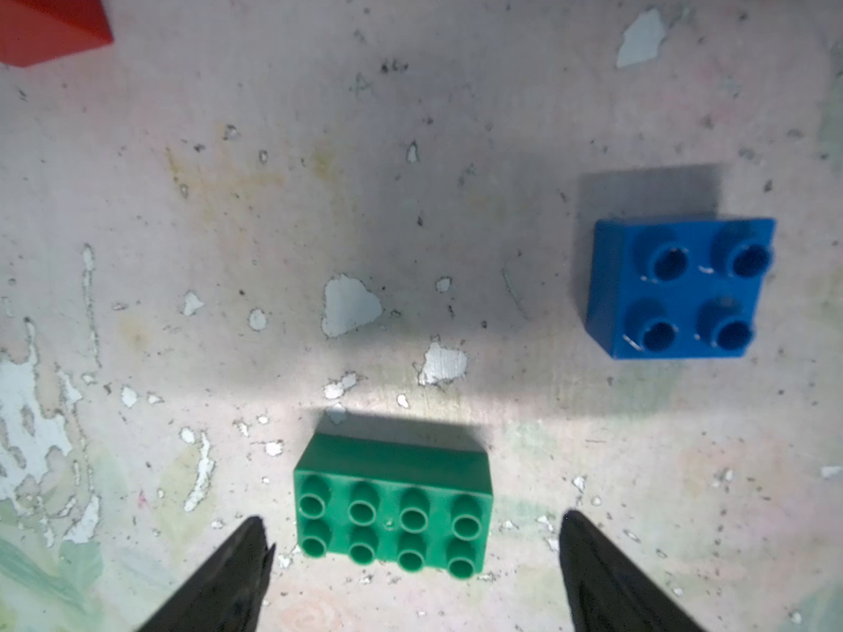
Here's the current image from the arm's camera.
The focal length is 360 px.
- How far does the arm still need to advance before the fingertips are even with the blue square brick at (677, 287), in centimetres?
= 2.1
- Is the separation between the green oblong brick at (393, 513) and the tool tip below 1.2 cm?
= No
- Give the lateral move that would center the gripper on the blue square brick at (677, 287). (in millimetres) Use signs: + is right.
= +66
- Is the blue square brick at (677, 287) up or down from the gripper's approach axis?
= up
